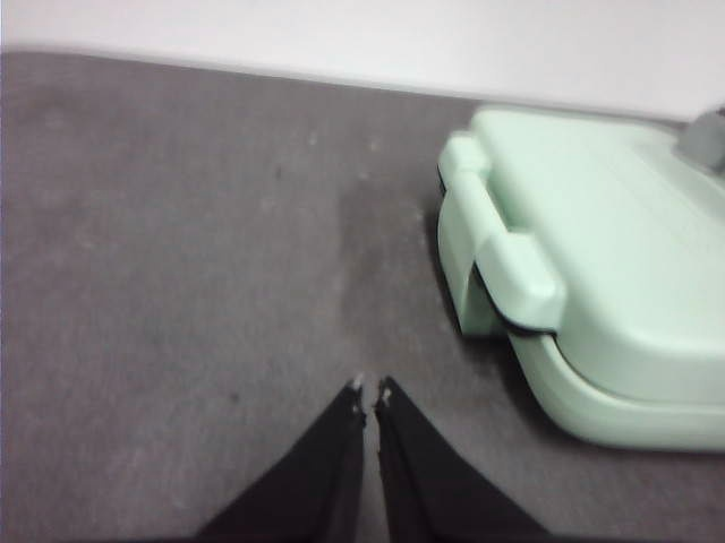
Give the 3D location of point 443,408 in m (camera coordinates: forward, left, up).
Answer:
(0.267, -0.038, -0.071)

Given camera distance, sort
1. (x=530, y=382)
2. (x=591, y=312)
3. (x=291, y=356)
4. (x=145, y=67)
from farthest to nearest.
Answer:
(x=145, y=67), (x=291, y=356), (x=530, y=382), (x=591, y=312)

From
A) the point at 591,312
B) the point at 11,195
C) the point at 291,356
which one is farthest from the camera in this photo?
the point at 11,195

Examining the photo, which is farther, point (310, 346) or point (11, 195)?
point (11, 195)

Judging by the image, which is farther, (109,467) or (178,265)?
(178,265)

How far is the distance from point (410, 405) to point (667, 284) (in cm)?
17.5

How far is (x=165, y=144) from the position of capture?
1.547ft

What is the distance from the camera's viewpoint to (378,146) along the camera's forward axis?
1.745 feet

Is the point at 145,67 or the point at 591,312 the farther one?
the point at 145,67

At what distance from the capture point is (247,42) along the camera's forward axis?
0.650 metres

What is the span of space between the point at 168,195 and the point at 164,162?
5.9cm

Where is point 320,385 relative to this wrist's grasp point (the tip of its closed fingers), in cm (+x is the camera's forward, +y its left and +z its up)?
(14.7, 2.8, -3.0)

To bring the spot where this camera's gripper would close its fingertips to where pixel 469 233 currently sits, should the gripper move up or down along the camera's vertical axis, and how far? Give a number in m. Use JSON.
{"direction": "up", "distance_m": 0.051}

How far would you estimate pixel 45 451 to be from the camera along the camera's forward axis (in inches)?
8.73

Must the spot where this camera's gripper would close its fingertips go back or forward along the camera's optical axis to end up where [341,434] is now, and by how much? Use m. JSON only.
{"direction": "back", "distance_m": 0.031}

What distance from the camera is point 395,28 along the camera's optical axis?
2.152 feet

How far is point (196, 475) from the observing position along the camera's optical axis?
0.728ft

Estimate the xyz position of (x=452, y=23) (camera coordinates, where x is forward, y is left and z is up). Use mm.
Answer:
(657, -104, 317)

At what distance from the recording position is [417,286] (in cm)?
34.8

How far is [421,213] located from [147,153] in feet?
0.804

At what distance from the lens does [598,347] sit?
0.690 feet

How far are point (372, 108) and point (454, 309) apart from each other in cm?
36.6

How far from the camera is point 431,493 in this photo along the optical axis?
7.4 centimetres

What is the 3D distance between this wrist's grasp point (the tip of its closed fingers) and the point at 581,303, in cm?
13.1

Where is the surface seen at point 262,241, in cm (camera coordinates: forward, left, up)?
(36.8, 7.8, 2.2)

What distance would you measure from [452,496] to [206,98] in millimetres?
581

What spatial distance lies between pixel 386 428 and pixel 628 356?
144 millimetres
